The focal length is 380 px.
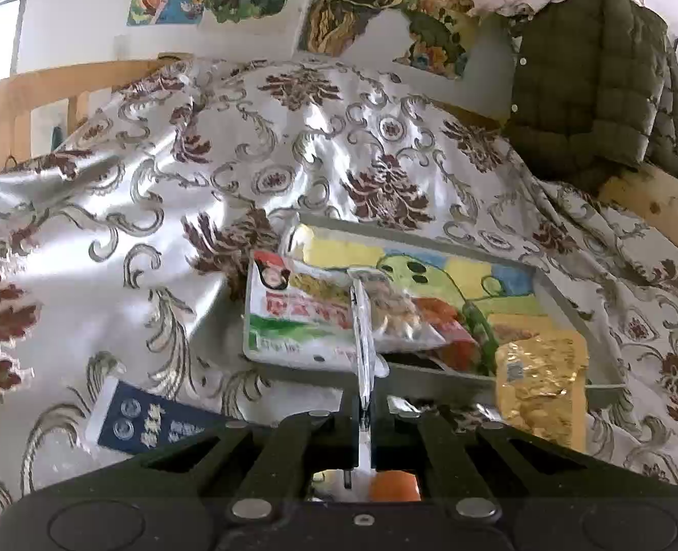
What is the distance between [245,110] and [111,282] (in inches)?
18.68

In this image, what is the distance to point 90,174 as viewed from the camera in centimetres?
33.3

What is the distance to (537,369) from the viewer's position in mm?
194

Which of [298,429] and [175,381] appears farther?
[175,381]

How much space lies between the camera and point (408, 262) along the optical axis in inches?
18.71

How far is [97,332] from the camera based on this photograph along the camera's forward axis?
20.1 cm

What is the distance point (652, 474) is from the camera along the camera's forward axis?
0.22 m

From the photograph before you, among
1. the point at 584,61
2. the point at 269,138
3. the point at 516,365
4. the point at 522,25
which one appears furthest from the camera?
the point at 522,25

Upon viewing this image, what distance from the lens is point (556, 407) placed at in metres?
0.17

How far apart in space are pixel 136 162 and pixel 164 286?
16.5 cm

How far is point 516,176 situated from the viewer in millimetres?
797

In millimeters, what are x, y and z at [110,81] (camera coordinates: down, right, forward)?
(-394, -459, 590)

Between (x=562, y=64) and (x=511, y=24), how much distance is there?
24.9 cm

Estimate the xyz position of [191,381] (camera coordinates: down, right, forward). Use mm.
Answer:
(65, -94, 222)

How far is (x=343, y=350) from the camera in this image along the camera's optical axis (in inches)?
9.98

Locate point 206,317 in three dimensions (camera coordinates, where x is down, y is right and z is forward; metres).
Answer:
(0.029, -0.096, 0.265)

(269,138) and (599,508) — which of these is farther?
(269,138)

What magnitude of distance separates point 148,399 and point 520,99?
104.1 cm

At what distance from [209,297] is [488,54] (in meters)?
1.21

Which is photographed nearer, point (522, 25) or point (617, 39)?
point (617, 39)

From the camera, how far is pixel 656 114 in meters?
0.65

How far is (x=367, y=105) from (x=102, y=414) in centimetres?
69.9

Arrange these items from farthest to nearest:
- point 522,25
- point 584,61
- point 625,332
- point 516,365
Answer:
point 522,25, point 584,61, point 625,332, point 516,365
